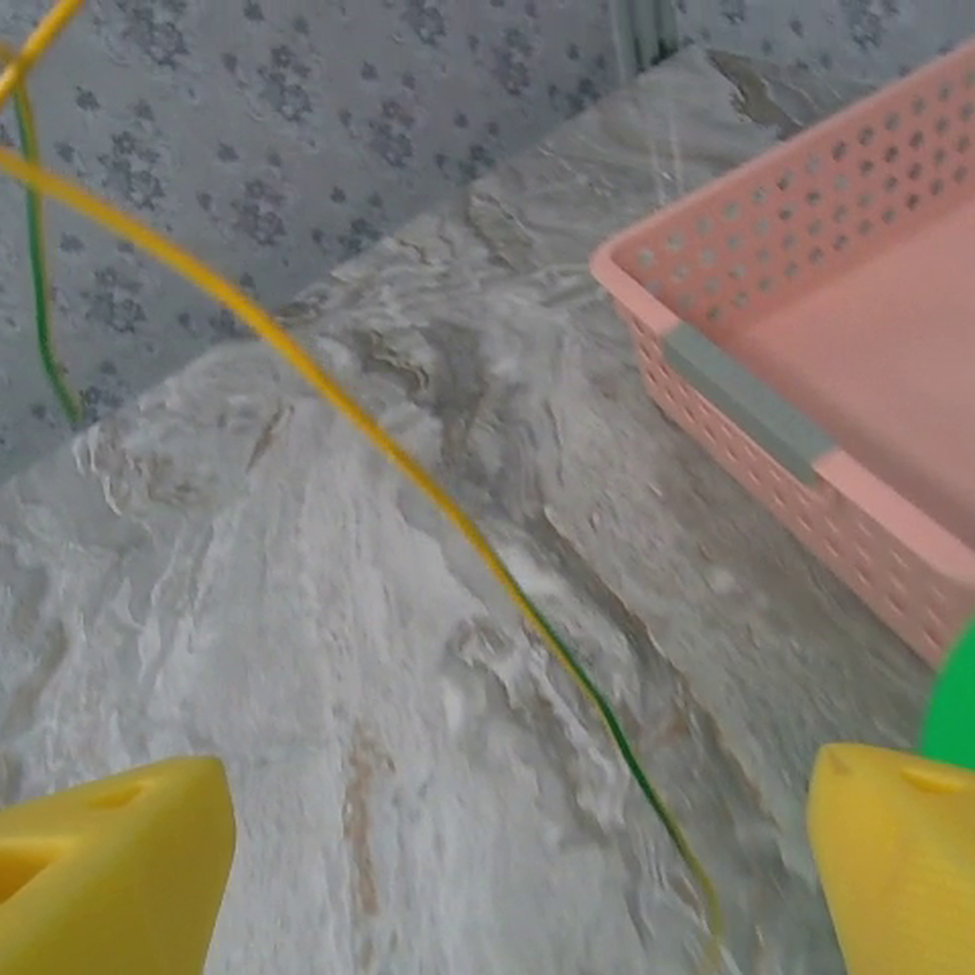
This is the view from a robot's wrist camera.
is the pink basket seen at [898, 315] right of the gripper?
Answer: Yep
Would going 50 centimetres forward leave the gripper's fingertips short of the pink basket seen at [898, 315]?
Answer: Nope
